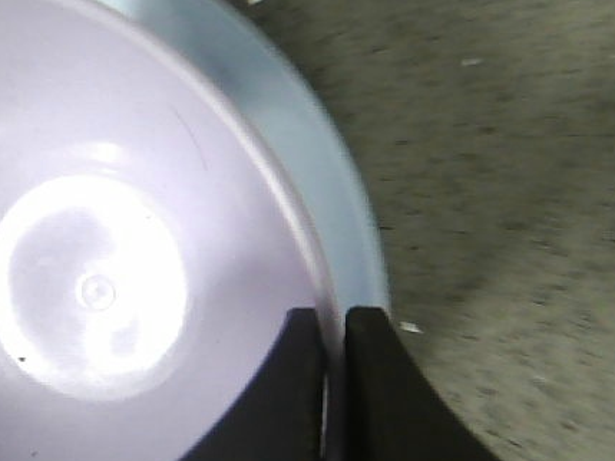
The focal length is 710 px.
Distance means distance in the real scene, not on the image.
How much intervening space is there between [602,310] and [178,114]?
0.147 meters

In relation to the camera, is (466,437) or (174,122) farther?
(174,122)

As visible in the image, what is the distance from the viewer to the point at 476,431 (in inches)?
8.74

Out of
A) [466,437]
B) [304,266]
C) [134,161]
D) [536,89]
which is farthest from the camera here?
[536,89]

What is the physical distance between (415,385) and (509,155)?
14.3cm

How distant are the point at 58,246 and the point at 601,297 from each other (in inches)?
6.20

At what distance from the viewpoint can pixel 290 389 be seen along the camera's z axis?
0.295 ft

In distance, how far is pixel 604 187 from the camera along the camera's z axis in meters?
0.218

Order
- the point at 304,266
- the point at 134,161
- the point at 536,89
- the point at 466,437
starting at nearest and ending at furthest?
the point at 466,437 → the point at 304,266 → the point at 134,161 → the point at 536,89

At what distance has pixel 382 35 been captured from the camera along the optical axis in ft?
0.719

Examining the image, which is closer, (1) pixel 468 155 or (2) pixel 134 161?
(2) pixel 134 161

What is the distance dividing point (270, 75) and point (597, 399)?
5.48 inches

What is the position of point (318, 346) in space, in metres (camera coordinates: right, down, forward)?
(0.002, 0.016, 0.102)

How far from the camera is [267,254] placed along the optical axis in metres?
0.149

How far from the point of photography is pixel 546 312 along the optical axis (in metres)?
0.220

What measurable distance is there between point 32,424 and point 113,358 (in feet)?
0.077

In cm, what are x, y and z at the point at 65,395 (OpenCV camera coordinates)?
(-5.8, 4.0, 17.9)

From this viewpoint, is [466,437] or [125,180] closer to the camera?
[466,437]

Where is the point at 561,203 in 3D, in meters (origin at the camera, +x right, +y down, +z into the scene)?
(0.079, -0.008, 0.219)

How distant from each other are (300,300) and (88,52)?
64 mm

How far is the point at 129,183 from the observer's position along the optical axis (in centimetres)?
16.6

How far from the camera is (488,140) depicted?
0.717 ft

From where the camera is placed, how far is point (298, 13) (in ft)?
0.722
